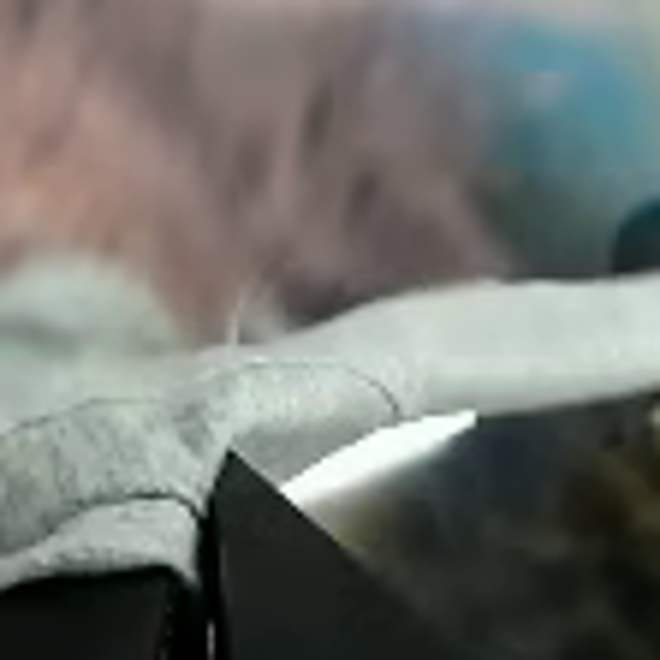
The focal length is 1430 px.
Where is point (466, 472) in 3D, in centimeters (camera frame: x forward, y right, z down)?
(85.8, 8.0, 8.4)

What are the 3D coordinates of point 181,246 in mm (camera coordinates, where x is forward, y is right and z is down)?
(760, -79, -45)

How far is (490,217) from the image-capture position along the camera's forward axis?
3.231ft

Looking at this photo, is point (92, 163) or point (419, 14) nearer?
point (92, 163)

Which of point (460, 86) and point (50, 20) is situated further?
point (460, 86)

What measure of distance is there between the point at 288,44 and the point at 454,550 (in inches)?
12.78

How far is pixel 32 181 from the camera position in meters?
0.694

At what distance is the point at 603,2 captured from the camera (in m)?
1.236

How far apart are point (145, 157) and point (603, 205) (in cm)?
46.0

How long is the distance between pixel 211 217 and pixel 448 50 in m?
0.314

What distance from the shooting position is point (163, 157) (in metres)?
0.771

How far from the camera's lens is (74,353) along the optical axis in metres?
0.676

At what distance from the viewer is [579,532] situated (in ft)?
2.986

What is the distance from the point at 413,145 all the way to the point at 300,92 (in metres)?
0.104

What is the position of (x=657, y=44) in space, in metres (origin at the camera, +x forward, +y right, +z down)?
(1.290, 0.288, -0.253)

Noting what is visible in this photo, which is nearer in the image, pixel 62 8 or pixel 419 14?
pixel 62 8

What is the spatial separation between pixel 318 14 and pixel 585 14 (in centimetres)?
36.0

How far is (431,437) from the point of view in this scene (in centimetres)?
84.1

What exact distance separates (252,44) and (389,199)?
0.132 m

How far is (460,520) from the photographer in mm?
838

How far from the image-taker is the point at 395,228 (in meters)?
0.904
